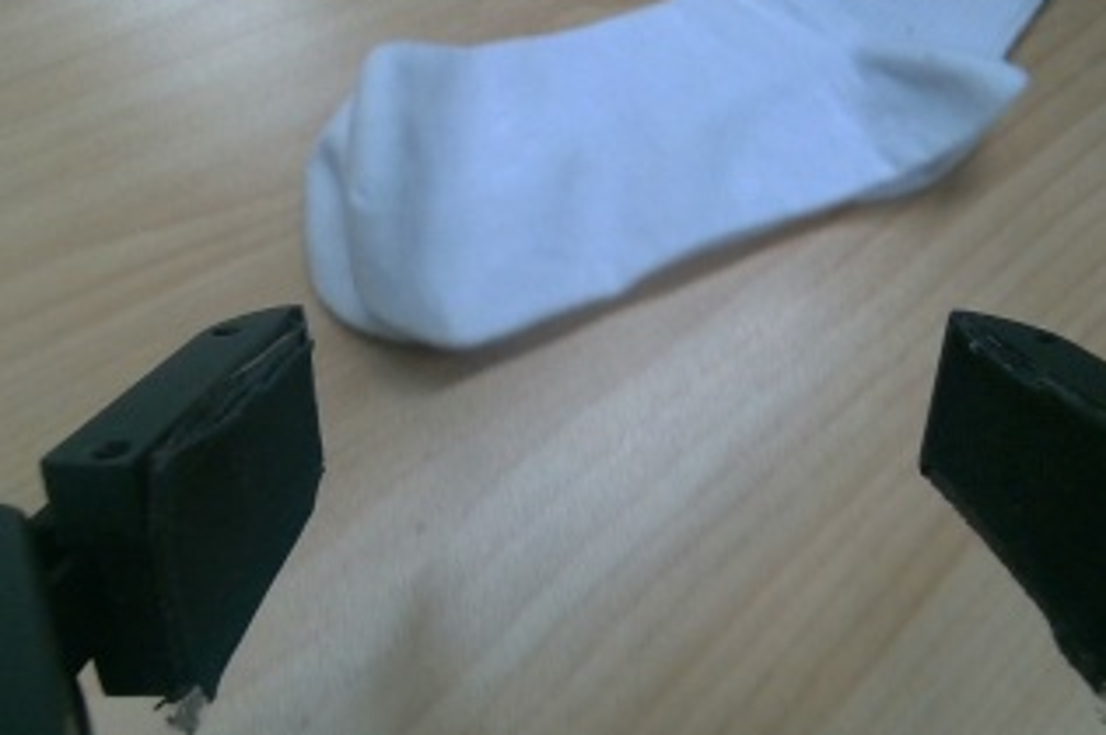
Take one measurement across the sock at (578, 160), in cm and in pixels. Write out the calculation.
Physical size ≈ 18.3 cm
Edges: (311, 223), (1003, 62)
Size in pixels = √((1003 - 311)² + (223 - 62)²) = 710 px
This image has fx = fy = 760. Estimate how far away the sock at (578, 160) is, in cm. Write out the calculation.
Distance from the camera = focal length · physical size / size in pixels = 760 · 18.3 / 710 = 19.6 cm
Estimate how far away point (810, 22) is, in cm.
21.9
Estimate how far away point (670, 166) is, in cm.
19.3
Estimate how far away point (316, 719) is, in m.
0.136
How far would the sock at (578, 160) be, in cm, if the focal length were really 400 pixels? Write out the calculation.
Distance from the camera = focal length · physical size / size in pixels = 400 · 18.3 / 710 = 10.3 cm
